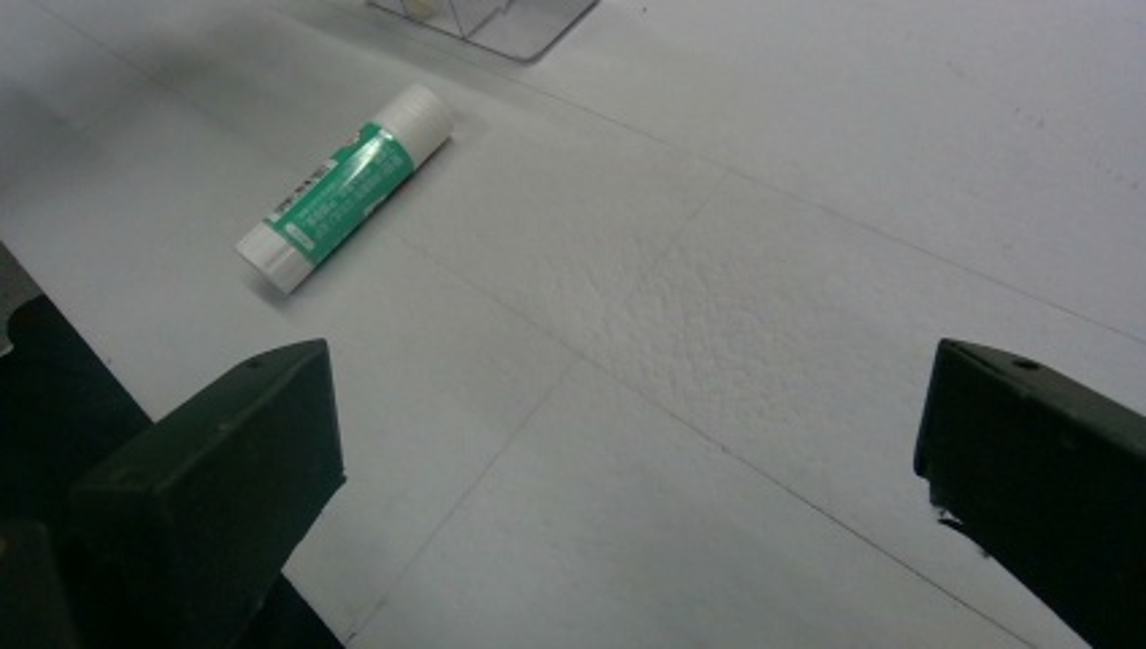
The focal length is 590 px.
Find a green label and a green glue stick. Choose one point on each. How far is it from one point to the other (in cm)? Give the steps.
Green label: at (368, 169), depth ≈ 22.5 cm
Green glue stick: at (336, 198), depth ≈ 22.0 cm
Gap in the image plane ≈ 1.6 cm
Depth gap = 22.5 - 22.0 = 0.5 cm
Distance = sqrt(gap in the image plane^2 + depth gap^2) = sqrt(1.6^2 + 0.5^2) = 1.7 cm
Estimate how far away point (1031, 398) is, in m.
0.071
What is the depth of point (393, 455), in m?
0.189
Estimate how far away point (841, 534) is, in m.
0.156
